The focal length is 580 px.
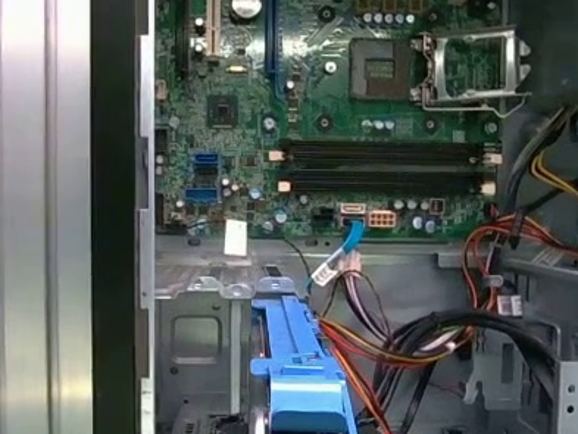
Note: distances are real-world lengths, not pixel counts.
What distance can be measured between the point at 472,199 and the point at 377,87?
0.10m

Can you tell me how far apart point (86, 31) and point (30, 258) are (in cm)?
16.8

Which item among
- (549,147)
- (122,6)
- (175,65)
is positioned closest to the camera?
(122,6)

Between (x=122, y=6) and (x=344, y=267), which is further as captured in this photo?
(x=344, y=267)

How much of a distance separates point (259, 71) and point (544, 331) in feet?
0.81

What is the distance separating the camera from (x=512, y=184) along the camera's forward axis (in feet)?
1.36

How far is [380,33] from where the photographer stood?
41.2cm

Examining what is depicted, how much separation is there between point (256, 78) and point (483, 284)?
0.21 meters

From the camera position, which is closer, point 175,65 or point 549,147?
point 175,65

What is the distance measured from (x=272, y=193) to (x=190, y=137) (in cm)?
6.9

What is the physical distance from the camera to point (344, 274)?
405 millimetres

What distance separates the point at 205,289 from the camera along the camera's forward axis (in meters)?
0.27

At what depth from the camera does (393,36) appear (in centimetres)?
41.3

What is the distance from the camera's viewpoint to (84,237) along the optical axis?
414mm

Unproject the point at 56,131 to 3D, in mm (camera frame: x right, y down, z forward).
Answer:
(-168, -62, 411)

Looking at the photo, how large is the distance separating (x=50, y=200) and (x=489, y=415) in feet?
1.17

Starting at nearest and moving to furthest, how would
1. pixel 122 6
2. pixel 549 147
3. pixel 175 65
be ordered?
pixel 122 6, pixel 175 65, pixel 549 147

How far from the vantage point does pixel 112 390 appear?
9.76 inches

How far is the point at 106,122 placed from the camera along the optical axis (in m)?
0.24

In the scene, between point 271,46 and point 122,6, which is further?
point 271,46

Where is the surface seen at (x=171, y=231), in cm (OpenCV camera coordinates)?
(-8.2, 1.0, 40.2)

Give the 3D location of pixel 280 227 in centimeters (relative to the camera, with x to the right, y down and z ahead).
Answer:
(-0.7, 0.7, 40.9)

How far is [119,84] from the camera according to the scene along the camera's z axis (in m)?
0.24
